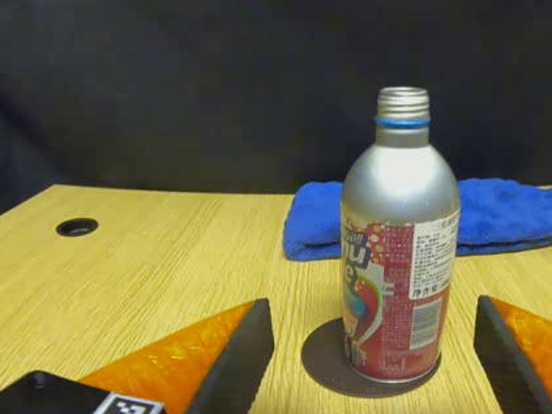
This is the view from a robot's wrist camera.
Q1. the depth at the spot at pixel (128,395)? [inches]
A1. 3.8 in.

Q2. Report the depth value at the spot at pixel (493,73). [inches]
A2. 17.6 in.

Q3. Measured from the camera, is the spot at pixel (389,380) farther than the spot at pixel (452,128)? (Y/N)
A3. N.

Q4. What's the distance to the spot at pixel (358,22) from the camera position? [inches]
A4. 17.5 in.

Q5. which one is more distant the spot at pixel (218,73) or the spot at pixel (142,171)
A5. The spot at pixel (142,171).

